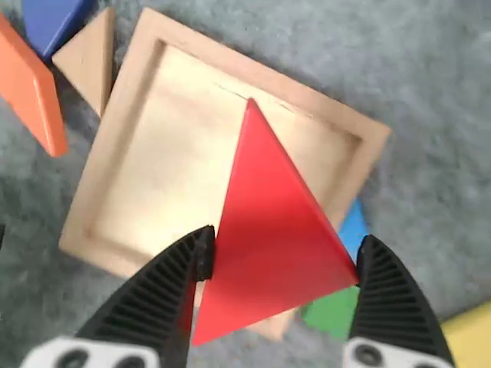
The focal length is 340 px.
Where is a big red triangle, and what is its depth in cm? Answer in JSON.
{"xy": [272, 231], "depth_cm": 10.7}
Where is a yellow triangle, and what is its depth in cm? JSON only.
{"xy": [469, 337], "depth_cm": 18.4}
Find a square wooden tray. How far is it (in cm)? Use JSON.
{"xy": [113, 146], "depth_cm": 17.2}
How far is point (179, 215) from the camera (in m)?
0.178
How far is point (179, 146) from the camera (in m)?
0.170
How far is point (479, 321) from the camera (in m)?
0.182
